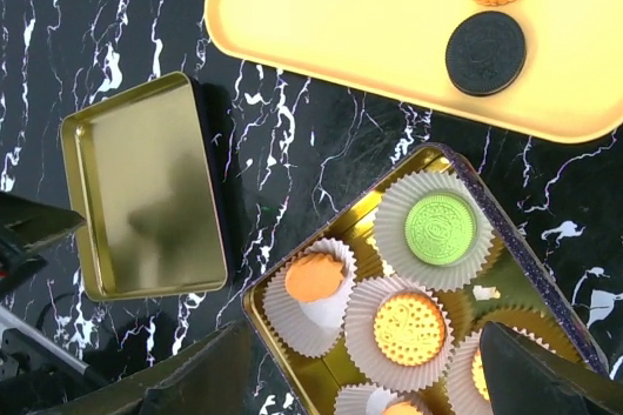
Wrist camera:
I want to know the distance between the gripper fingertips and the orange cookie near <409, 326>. 15.6 centimetres.
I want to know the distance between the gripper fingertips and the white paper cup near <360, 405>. 17.5 centimetres.
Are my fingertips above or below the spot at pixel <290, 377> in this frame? Above.
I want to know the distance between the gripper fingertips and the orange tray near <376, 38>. 23.1 centimetres.
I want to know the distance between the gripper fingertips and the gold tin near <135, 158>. 35.3 centimetres.
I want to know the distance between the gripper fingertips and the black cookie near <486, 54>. 19.8 centimetres.
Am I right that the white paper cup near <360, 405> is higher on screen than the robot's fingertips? No.
